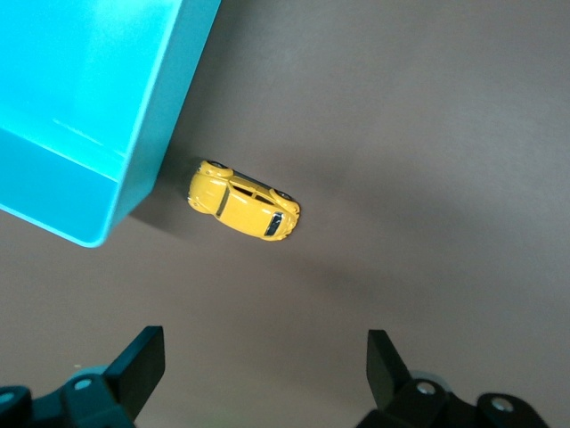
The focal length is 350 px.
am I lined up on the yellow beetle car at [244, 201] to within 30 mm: Nope
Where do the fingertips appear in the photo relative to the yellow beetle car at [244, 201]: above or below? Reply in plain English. The fingertips appear below the yellow beetle car at [244, 201] in the photo.
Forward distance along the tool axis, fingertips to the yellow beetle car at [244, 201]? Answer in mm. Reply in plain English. Along the gripper's pointing direction, the yellow beetle car at [244, 201] lies ahead of the fingertips by 147 mm.
